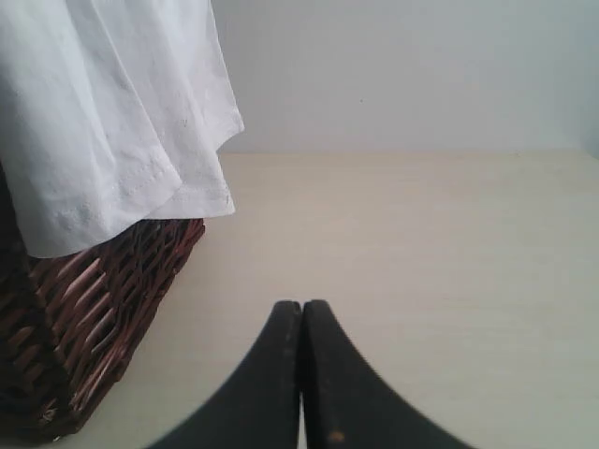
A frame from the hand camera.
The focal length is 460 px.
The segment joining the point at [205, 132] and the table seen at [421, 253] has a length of 0.275m.
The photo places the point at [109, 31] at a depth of 0.230m.
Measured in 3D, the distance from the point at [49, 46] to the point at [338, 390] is 0.176m.
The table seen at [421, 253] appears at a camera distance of 0.470m.
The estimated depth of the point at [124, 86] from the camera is 0.219m.
